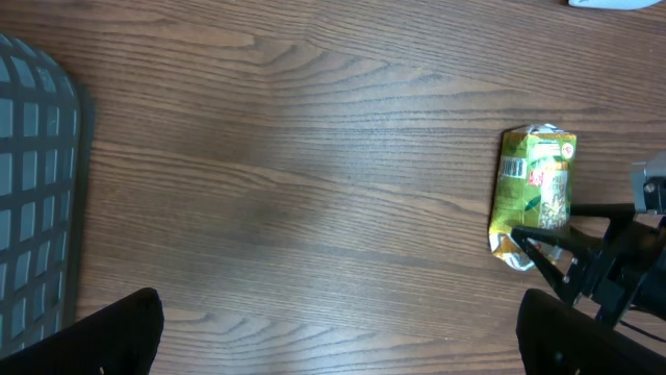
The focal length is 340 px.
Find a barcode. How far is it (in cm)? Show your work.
Pixel: (512, 165)
Endpoints: (499, 166), (525, 169)
Size in pixels = √((525 - 499)² + (169 - 166)²) = 26 px
Real size ≈ 2.5 cm
Depth = focal length · real size / size in pixels = 340 · 2.5 / 26 = 32.7 cm
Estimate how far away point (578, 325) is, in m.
0.072
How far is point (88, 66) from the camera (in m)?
0.312
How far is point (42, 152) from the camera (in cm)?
24.0
